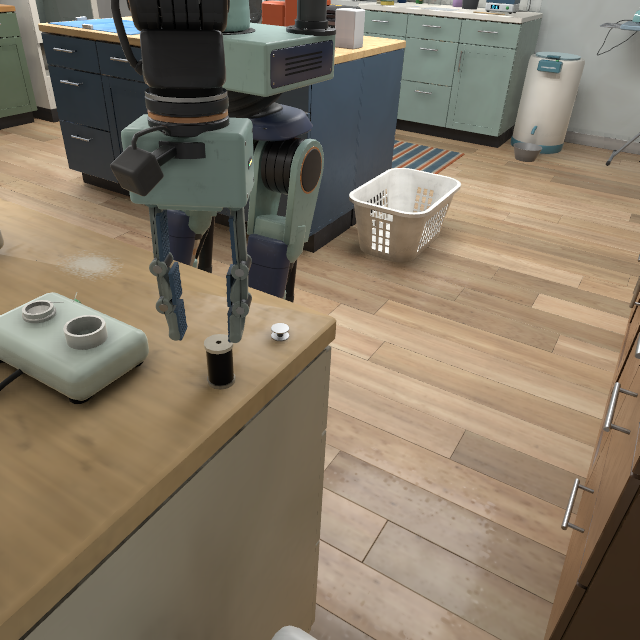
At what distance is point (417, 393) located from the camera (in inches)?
71.98

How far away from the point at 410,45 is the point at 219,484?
4300 millimetres

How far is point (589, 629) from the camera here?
0.929 m

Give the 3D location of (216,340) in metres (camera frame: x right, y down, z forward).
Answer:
(-0.106, 0.021, 0.574)

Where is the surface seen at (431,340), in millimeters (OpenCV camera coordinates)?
(414, 76, 2085)

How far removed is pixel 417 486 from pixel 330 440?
0.282 m

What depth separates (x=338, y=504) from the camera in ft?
4.747

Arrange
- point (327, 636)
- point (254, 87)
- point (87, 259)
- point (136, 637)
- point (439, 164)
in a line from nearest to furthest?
point (136, 637) < point (87, 259) < point (254, 87) < point (327, 636) < point (439, 164)

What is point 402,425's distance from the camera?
170.0 centimetres

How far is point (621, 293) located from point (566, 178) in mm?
1561

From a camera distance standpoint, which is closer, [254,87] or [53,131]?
[254,87]

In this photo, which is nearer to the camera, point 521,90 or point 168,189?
point 168,189

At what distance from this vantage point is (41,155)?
3708 millimetres

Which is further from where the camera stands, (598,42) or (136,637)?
(598,42)

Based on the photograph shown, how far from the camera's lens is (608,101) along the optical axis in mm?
4218

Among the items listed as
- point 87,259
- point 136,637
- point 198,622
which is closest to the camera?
point 136,637

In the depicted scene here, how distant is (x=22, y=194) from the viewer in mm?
3129

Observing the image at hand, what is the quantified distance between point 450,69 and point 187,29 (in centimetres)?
418.6

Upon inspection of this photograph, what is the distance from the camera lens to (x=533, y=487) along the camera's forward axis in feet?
4.982

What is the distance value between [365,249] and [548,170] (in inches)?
76.26

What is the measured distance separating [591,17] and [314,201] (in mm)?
3995

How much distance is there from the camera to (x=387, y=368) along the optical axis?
1933mm

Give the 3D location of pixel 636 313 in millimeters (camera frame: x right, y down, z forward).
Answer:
(1050, -22, 1865)
